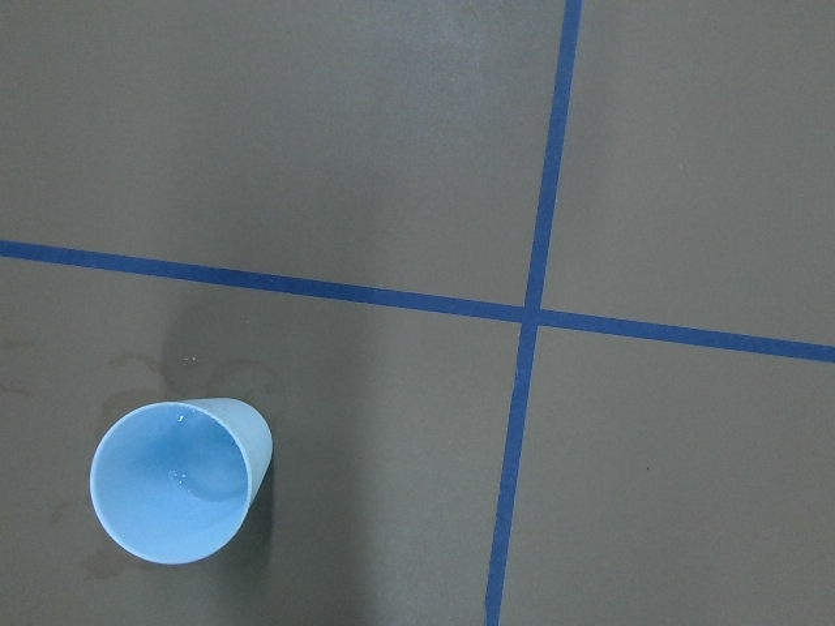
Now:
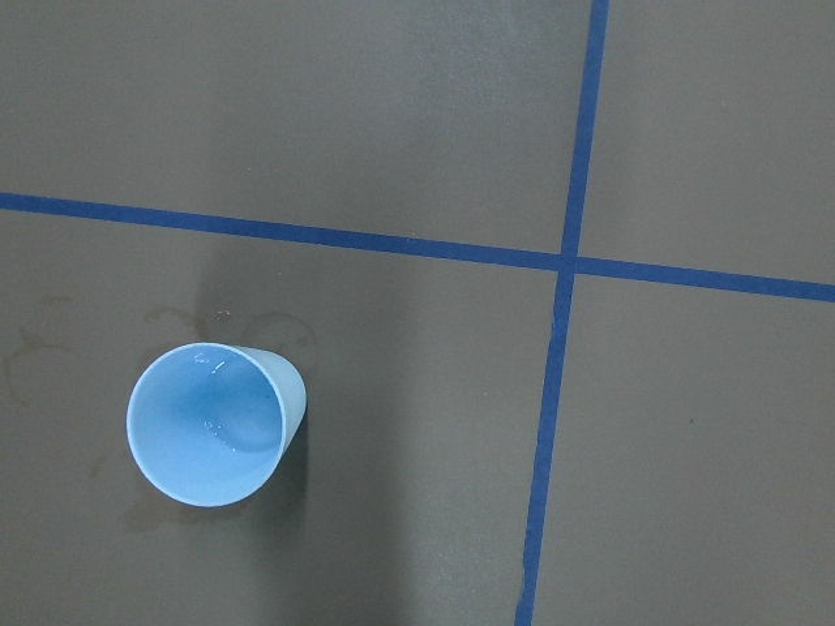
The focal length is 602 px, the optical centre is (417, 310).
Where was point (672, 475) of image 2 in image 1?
[628, 520]
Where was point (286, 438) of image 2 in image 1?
[252, 491]
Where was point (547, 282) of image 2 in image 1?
[511, 333]
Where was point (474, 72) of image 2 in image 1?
[442, 128]
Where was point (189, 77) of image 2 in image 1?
[159, 124]
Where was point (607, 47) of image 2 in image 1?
[571, 108]
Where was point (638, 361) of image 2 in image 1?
[597, 411]
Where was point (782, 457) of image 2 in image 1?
[731, 503]
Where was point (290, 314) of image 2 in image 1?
[257, 362]
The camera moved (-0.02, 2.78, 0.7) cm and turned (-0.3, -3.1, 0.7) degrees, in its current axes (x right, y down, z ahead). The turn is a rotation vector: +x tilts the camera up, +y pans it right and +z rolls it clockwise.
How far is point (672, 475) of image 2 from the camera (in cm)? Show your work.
In image 1: (628, 520)
Lens distortion: small
Without the rotation = (628, 520) rotated by (0.3, 3.1, -0.7) degrees = (667, 518)
Shift in y = 518 − 475 = 43 px
Pixels from centre = 518 − 310 = 208 px
Depth = (focal length × move down − pixels from centre × move ahead) ÷ shift = (602 × 2.78 − 208 × 0.7) ÷ 43 = (1673.56 − 145.6) ÷ 43 = 1527.96 ÷ 43 = 35.5 cm
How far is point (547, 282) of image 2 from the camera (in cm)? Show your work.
In image 1: (511, 333)
Lens distortion: small
Without the rotation = (511, 333) rotated by (0.3, 3.1, -0.7) degrees = (545, 329)
Shift in y = 329 − 282 = 47 px
Pixels from centre = 329 − 310 = 19 px
Depth = (focal length × move down − pixels from centre × move ahead) ÷ shift = (602 × 2.78 − 19 × 0.7) ÷ 47 = (1673.56 − 13.3) ÷ 47 = 1660.26 ÷ 47 = 35.3 cm
